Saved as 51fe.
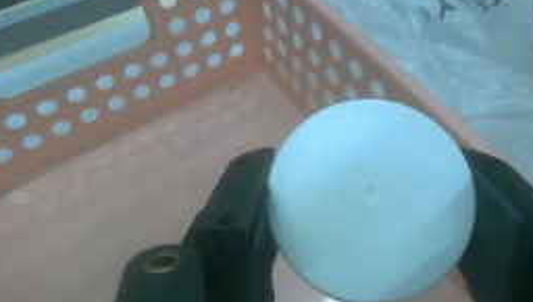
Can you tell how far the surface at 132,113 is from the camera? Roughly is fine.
about 0.27 m
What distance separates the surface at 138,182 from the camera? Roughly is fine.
about 0.25 m
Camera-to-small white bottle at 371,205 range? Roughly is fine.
about 0.07 m
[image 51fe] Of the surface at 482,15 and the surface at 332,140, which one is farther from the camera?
the surface at 482,15
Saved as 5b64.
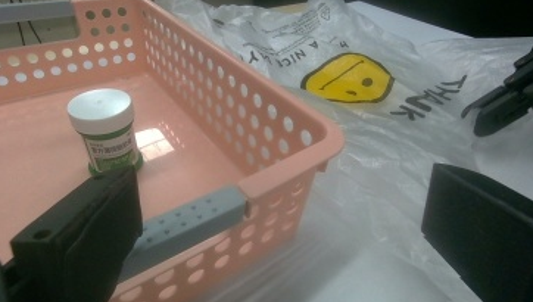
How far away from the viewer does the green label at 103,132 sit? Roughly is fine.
about 0.20 m
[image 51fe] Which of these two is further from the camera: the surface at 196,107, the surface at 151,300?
the surface at 196,107
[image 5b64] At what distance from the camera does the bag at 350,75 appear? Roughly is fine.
about 0.38 m
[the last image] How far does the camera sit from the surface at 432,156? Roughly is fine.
about 0.29 m
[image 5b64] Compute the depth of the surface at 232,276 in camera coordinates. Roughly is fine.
about 0.18 m
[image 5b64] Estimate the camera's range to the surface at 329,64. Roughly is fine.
about 0.39 m
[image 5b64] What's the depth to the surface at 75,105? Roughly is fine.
about 0.20 m
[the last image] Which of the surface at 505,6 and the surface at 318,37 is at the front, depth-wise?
the surface at 318,37
